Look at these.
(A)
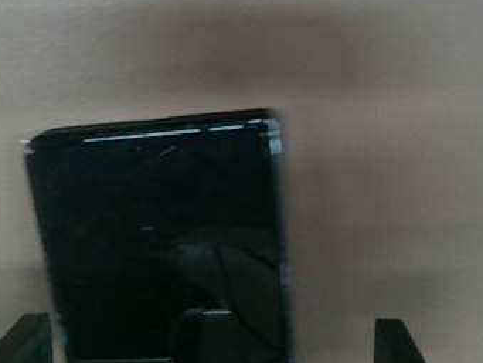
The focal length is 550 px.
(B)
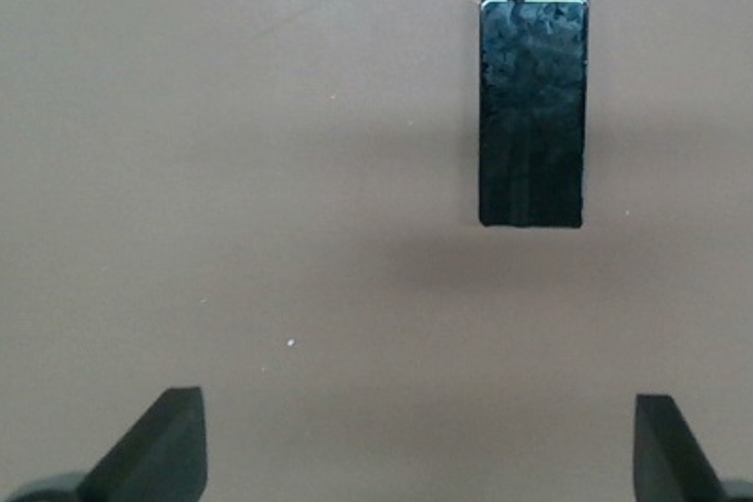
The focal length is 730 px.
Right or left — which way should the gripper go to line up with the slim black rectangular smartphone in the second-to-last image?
Left
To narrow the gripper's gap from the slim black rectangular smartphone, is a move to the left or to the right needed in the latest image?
Right
